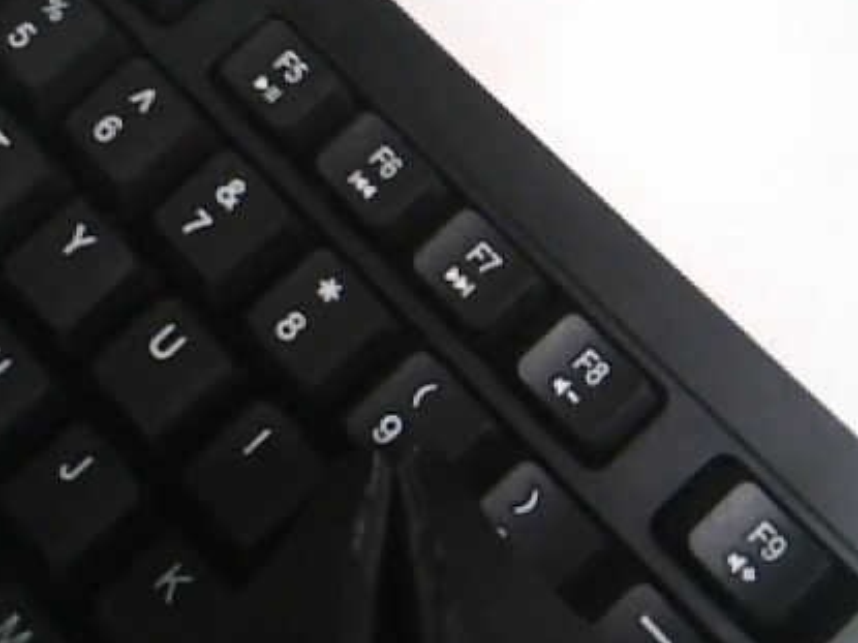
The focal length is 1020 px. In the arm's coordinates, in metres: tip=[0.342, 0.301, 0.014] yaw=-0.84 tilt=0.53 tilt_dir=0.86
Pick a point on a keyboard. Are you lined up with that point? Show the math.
Keyboard: at (120, 222)
Where the gripper would land: (394, 575)
Error right in the image ≈ -0.039 m
Error up in the image ≈ 0.045 m
Image right, in the arm's axes = (cos(yaw), sin(yaw)) = (cos(-0.84), sin(-0.84)) = (0.667, -0.745)
Image up, in the arm's axes = (-sin(yaw), cos(yaw)) = (0.745, 0.667)
Move = error right × image right + error up × image up = -0.039 × (0.667, -0.745) + 0.045 × (0.745, 0.667) = (0.008, 0.059) m
New position = tip + move = (0.342, 0.301) + (0.008, 0.059) = (0.350, 0.360) m
Distance to move = √(0.008² + 0.059²) = 0.060 m
Lined up (within 0.02 m)? 0.060 ≥ 0.02, so no
